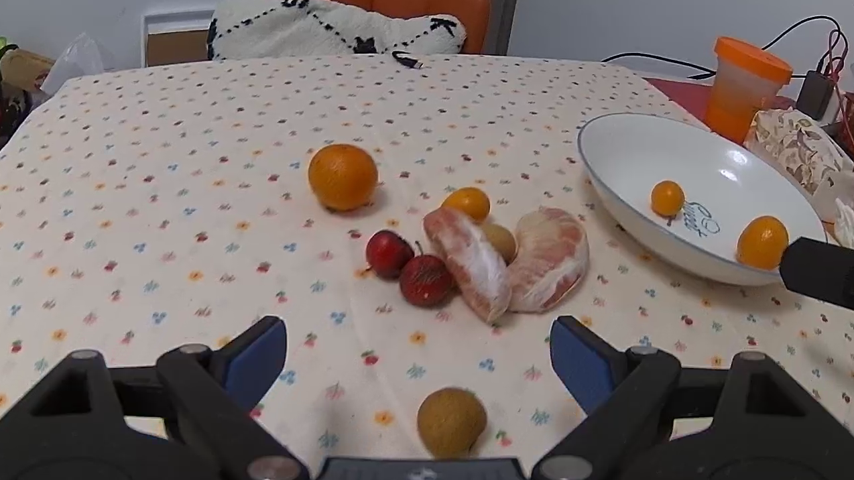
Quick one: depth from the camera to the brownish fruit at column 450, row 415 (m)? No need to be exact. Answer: 0.17 meters
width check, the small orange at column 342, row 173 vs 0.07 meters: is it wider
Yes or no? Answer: no
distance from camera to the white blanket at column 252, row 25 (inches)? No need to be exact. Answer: 32 inches
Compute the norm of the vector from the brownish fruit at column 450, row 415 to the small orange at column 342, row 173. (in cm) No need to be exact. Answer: 16 centimeters
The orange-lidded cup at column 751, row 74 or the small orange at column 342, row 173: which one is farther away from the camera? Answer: the orange-lidded cup
